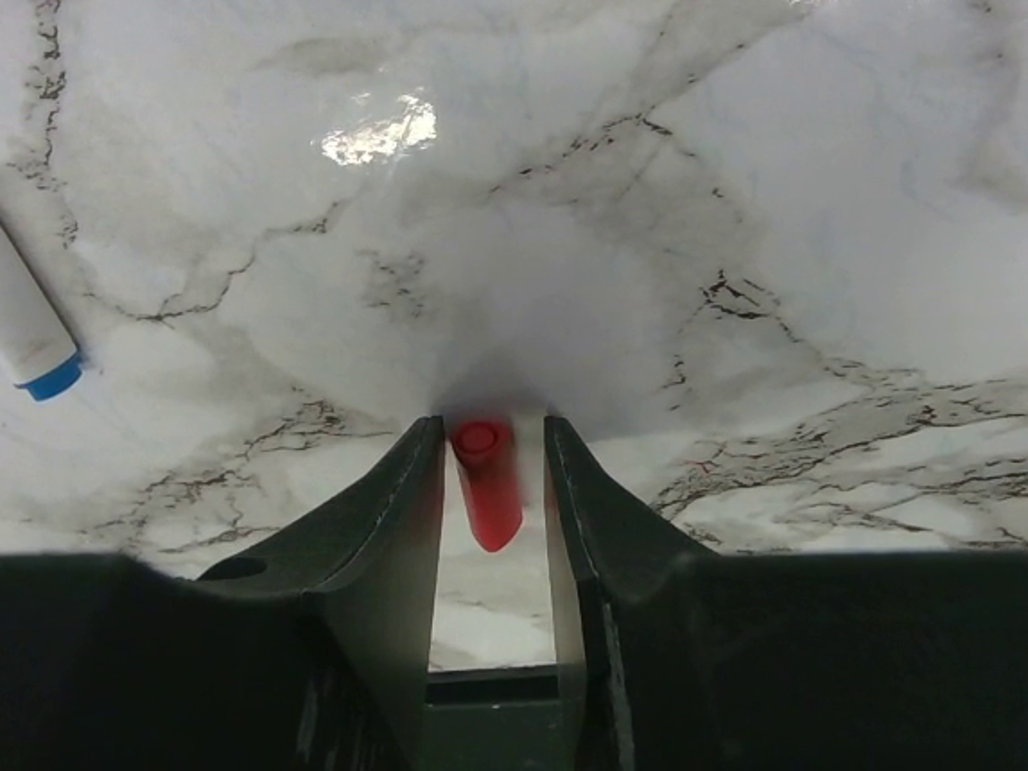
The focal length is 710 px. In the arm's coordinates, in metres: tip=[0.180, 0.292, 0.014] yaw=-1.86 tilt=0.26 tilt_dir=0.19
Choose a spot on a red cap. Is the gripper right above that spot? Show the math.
Red cap: pixel (483, 443)
Going straight down, the gripper lands at: (492, 437)
Gap right in the picture ≈ -0.002 m
Gap up in the picture ≈ -0.001 m
Picture right, in the arm's axes = (cos(yaw), sin(yaw)) = (cos(-1.86), sin(-1.86)) = (-0.285, -0.958)
Picture up, in the arm's axes = (-sin(yaw), cos(yaw)) = (0.958, -0.285)
Move = gap right × picture right + gap up × picture up = -0.002 × (-0.285, -0.958) + (-0.001) × (0.958, -0.285) = (0.000, 0.002) m
New position = tip + move = (0.180, 0.292) + (0.000, 0.002) = (0.180, 0.294) m
Distance to move = √(0.000² + 0.002²) = 0.002 m
Lined up (within 0.02 m)? 0.002 < 0.02, so yes
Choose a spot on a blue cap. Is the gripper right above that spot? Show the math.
Blue cap: pixel (56, 381)
Going straight down, the gripper lands at: (492, 437)
Gap right in the picture ≈ -0.089 m
Gap up in the picture ≈ 0.014 m
Picture right, in the arm's axes = (cos(yaw), sin(yaw)) = (cos(-1.86), sin(-1.86)) = (-0.285, -0.958)
Picture up, in the arm's axes = (-sin(yaw), cos(yaw)) = (0.958, -0.285)
Move = gap right × picture right + gap up × picture up = -0.089 × (-0.285, -0.958) + 0.014 × (0.958, -0.285) = (0.039, 0.081) m
New position = tip + move = (0.180, 0.292) + (0.039, 0.081) = (0.219, 0.373) m
Distance to move = √(0.039² + 0.081²) = 0.090 m
Lined up (within 0.02 m)? 0.090 ≥ 0.02, so no
